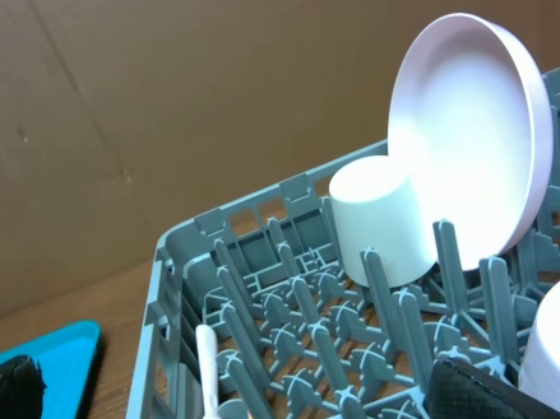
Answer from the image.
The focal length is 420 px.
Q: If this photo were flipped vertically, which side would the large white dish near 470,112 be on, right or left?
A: right
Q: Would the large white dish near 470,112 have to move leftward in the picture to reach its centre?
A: yes
